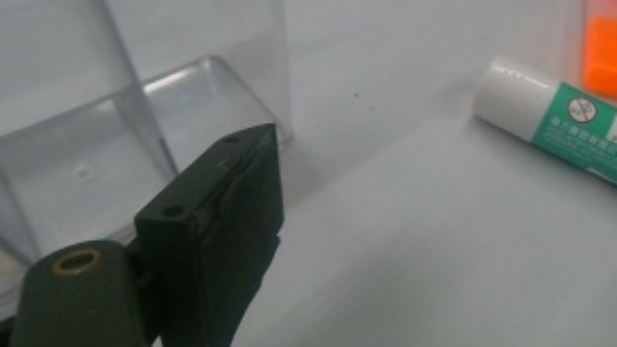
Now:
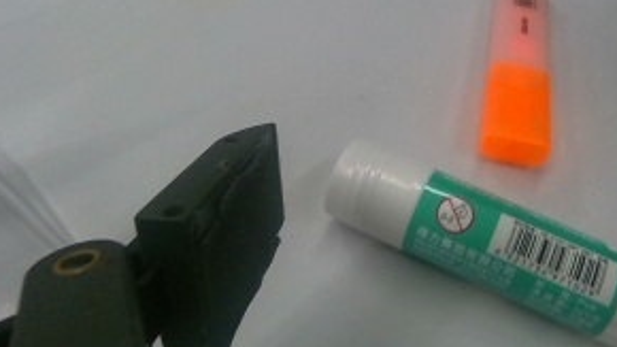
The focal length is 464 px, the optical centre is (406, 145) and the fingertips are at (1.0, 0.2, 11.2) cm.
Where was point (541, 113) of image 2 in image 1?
out of view
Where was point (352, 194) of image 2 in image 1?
[500, 90]
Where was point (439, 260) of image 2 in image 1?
[564, 146]
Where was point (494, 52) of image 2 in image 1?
[592, 10]
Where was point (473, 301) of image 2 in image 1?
[583, 185]
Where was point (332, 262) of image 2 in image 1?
[474, 147]
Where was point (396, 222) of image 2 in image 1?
[533, 114]
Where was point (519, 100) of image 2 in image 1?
[616, 46]
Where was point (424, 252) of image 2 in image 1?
[553, 138]
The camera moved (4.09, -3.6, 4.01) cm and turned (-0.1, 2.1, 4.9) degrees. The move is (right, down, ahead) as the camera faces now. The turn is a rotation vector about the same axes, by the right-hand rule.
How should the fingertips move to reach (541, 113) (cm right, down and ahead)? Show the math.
Match in image 1: out of view, so can't triangulate
Depth ≈ 16.4 cm
Right of the camera = (x - centre x) * depth / focal length = (541 - 406) * 16.4 / 464 = 4.8 cm
Down from the camera = (y - centre y) * depth / focal length = (113 - 145) * 16.4 / 464 = -1.1 cm
Offset = (right, down, depth) - fingertips = (4.8, -1.1, 16.4) - (1.0, 0.2, 11.2) = (3.8, -1.3, 5.2) cm
Between the fingers? no
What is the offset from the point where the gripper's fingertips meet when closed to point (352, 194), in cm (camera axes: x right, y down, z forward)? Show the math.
Match in image 1: (500, 90)
Lens distortion: small
Corrected for the turn = (500, 90) rotated by (0.1, -2.1, -4.9) degrees = (477, 82)
Disparity in x = 477 - 352 = 125 px
Pixels from centre = 477 - 406 = 71 px
Depth = (focal length * move right - pixels from centre * move ahead) / disparity = (464 * 4.09 - 71 * 4.01) / 125 = (1897.76 - 284.71) / 125 = 1613.05 / 125 = 12.9 cm
Right of the camera = (x - centre x) * depth / focal length = (352 - 406) * 12.9 / 464 = -1.5 cm
Down from the camera = (y - centre y) * depth / focal length = (194 - 145) * 12.9 / 464 = 1.4 cm
Offset = (right, down, depth) - fingertips = (-1.5, 1.4, 12.9) - (1.0, 0.2, 11.2) = (-2.5, 1.2, 1.7) cm
Between the fingers? maybe
